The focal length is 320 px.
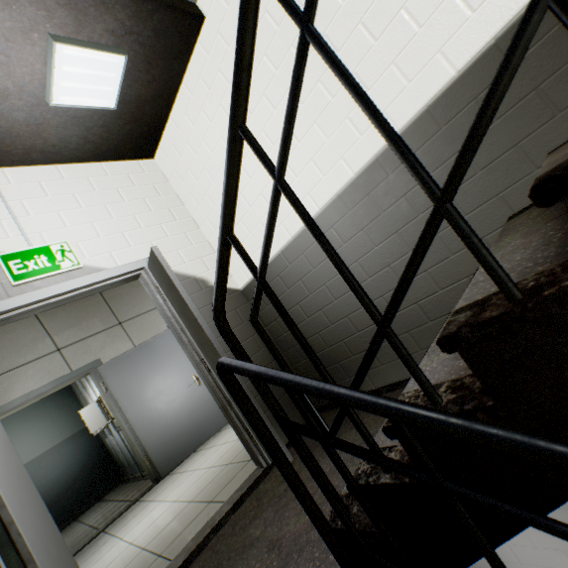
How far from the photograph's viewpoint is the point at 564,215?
0.99m

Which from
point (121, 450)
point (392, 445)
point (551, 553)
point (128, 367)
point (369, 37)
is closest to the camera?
point (392, 445)

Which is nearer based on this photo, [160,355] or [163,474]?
[163,474]

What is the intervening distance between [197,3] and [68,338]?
5.02 metres

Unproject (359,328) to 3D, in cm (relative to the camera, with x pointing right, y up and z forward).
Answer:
(65, -38, 269)

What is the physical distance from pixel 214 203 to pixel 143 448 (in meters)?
4.15

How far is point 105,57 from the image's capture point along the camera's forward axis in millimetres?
2370

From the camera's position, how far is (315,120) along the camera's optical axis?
230 centimetres

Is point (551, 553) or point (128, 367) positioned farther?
point (128, 367)

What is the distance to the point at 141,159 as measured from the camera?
358cm

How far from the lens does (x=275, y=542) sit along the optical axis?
5.59 feet

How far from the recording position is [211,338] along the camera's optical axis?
8.54ft

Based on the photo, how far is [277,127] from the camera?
8.30 ft

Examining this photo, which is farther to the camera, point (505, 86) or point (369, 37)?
point (369, 37)

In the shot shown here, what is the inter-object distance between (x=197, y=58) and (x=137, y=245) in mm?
1768

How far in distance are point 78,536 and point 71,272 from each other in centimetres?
502

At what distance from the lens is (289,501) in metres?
1.99

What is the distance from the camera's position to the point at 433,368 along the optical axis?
1.04m

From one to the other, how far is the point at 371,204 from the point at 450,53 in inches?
36.7

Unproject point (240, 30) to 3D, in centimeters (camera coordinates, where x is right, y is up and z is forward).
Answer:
(-11, 64, 79)

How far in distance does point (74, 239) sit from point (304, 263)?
201 cm

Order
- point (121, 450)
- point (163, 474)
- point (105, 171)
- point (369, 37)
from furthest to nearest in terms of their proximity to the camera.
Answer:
point (121, 450), point (163, 474), point (105, 171), point (369, 37)

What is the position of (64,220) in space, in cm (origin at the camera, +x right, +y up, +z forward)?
(-191, 56, 280)
